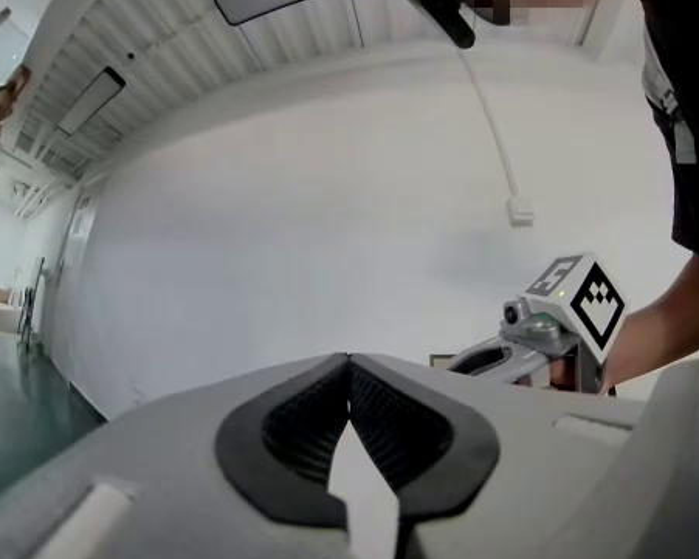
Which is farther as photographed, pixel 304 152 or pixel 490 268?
pixel 304 152

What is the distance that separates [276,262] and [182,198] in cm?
86.1

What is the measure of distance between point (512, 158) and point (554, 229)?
13.84 inches

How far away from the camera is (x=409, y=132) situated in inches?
36.15

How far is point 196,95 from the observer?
1.44 m

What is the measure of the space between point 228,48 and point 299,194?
4.617ft

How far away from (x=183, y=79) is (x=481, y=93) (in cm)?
223.6

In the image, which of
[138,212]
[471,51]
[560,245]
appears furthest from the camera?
[138,212]

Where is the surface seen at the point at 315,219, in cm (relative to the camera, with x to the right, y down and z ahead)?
(-14.4, -25.2, 94.7)

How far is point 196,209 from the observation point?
1.14 metres

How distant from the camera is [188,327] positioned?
101.2cm

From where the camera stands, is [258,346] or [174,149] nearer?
[258,346]

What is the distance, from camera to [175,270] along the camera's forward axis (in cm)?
109.5

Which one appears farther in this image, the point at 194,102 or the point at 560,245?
the point at 194,102

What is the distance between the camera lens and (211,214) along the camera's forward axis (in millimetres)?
1099

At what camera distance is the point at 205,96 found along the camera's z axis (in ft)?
4.66

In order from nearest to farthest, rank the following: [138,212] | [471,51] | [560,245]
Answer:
[560,245]
[471,51]
[138,212]

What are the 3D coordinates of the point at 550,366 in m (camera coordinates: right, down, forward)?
(0.155, 0.074, 0.148)

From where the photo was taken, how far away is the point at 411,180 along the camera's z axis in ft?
2.89

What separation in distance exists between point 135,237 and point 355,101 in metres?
1.69

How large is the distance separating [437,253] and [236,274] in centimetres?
85.0

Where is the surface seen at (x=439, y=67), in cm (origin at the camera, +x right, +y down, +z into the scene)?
(52.7, -119.1, 94.8)

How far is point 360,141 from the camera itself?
3.167 feet
